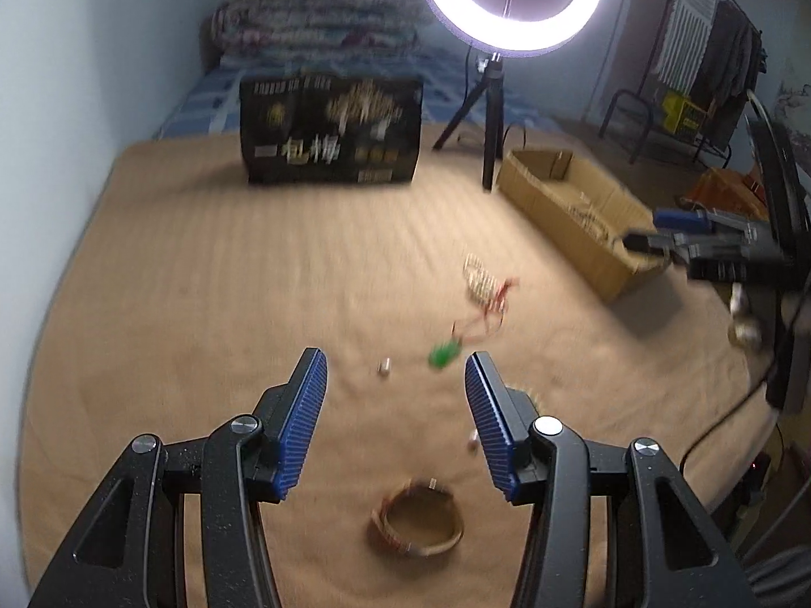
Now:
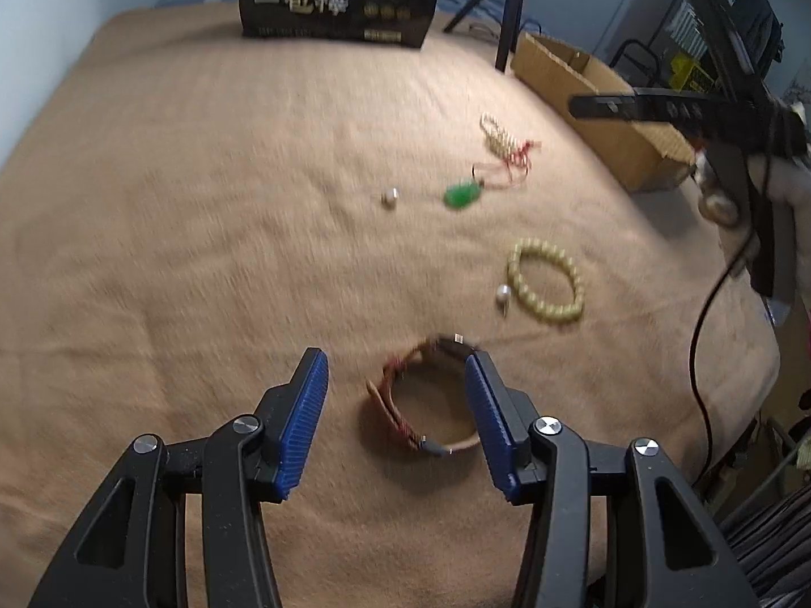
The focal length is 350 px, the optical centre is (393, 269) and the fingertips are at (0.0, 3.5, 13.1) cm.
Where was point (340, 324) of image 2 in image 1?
[350, 470]
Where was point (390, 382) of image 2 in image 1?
[387, 509]
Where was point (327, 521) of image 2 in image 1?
[347, 597]
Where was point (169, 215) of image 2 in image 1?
[215, 387]
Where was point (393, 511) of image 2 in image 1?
[391, 590]
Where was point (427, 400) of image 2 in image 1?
[412, 523]
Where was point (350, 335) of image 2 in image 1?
[358, 478]
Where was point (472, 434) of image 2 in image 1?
[448, 540]
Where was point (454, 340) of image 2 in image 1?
[431, 483]
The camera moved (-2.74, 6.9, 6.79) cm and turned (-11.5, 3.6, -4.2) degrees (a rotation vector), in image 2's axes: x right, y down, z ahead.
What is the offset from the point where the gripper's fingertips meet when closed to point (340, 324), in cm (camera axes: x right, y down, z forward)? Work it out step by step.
In image 1: (350, 470)
Lens distortion: too large to triangulate
Estimated depth ≈ 17.7 cm
Right of the camera = (x − centre x) × depth ÷ focal length = (340 − 393) × 17.7 ÷ 350 = -2.7 cm
Down from the camera = (y − centre y) × depth ÷ focal length = (324 − 269) × 17.7 ÷ 350 = 2.8 cm
From the fingertips = (right, down, depth) − fingertips = (-2.7, 2.8, 17.7) − (0.0, 3.5, 13.1) = (-2.7, -0.7, 4.6) cm
Would the fingertips close on that exact spot? no
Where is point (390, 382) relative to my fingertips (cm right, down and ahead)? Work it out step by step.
In image 1: (387, 509)
Lens distortion: too large to triangulate
Estimated depth ≈ 15.5 cm
Right of the camera ≈ -0.1 cm
Down from the camera ≈ 5.2 cm
From the fingertips = (right, down, depth) − fingertips = (-0.1, 5.2, 15.5) − (0.0, 3.5, 13.1) = (-0.1, 1.7, 2.4) cm
Would the fingertips close on that exact spot? no
